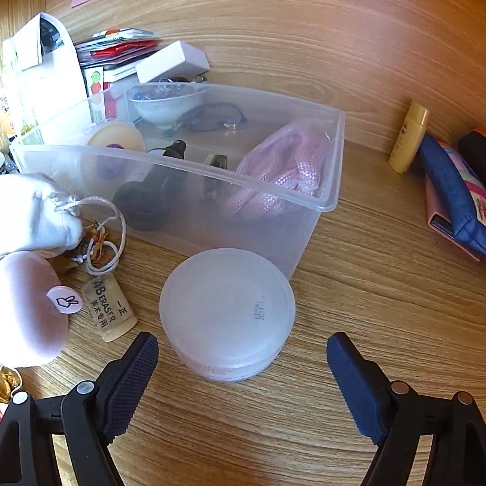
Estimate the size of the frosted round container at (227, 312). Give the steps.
True size ~ 6.4 cm
Edge pixels: (179, 359), (274, 264)
Size in the image = sqrt((274 - 179)**2 + (359 - 264)**2) = 134 px
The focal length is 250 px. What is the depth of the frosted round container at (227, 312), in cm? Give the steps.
Distance from the camera = focal length * true size / size in the image = 250 * 6.4 / 134 = 11.9 cm
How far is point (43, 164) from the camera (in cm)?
13.3
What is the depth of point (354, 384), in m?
0.078
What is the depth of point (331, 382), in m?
0.120
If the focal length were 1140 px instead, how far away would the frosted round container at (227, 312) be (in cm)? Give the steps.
Distance from the camera = focal length * true size / size in the image = 1140 * 6.4 / 134 = 54.4 cm
